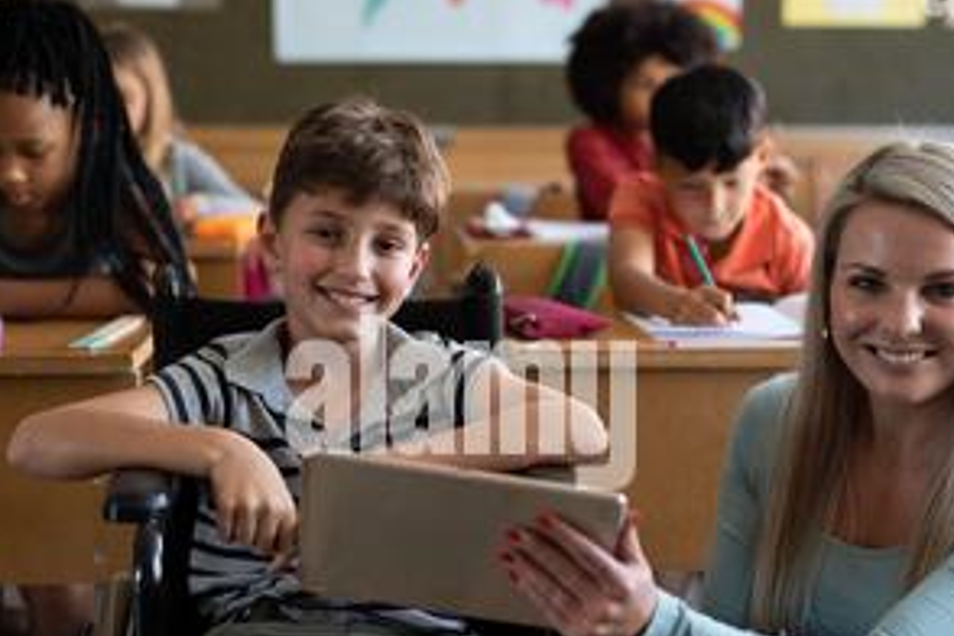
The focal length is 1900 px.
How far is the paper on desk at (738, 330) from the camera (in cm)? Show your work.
Edges: (636, 327), (799, 320)
Real size parallel to the image plane ≈ 20.2 cm
Apparent size = sqrt((799 - 636)^2 + (327 - 320)^2) = 163 px
Depth = focal length * real size / apparent size = 1900 * 20.2 / 163 = 235.5 cm
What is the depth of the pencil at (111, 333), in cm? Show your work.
Edges: (78, 350), (143, 317)
Real size parallel to the image plane ≈ 8.8 cm
Apparent size = sqrt((143 - 78)^2 + (350 - 317)^2) = 73 px
Depth = focal length * real size / apparent size = 1900 * 8.8 / 73 = 229.0 cm
